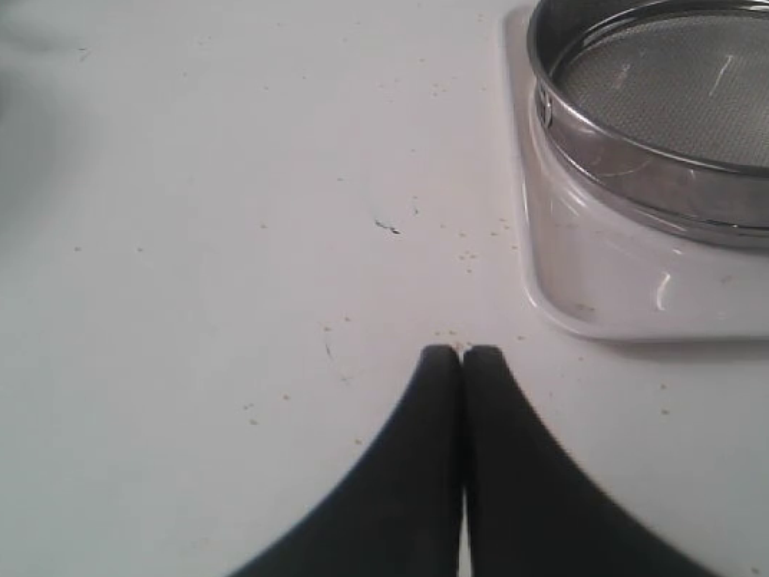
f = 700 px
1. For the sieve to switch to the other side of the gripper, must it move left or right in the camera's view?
Left
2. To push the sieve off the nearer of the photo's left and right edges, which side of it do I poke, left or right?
Left
